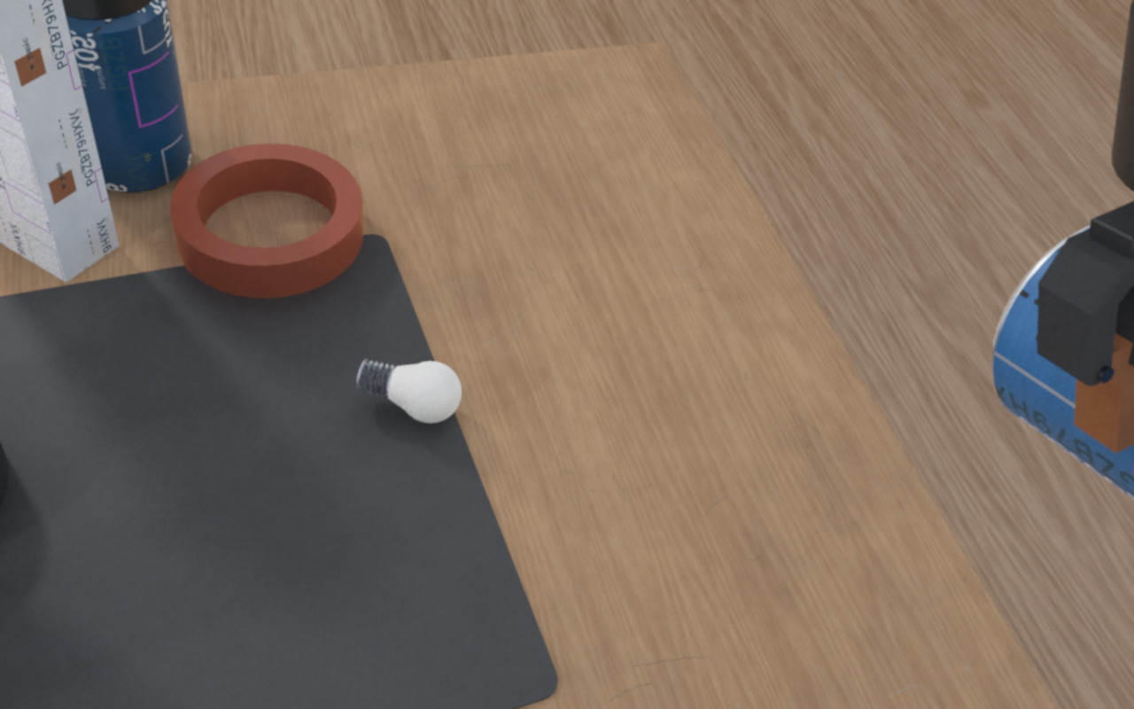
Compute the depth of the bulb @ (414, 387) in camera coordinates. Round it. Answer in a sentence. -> I'd say 0.6 meters.
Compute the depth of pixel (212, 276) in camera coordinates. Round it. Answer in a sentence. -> I'd say 0.7 meters.
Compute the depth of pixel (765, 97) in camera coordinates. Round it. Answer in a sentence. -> I'd say 2.2 meters.
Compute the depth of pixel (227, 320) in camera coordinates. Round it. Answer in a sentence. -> I'd say 0.7 meters.
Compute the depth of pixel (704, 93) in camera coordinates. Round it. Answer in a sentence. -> I'd say 2.2 meters.
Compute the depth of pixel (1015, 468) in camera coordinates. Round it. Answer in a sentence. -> I'd say 1.7 meters.
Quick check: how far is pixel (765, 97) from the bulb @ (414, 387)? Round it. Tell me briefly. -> About 1.8 meters.
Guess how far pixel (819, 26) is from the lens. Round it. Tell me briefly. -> Maybe 2.4 meters.
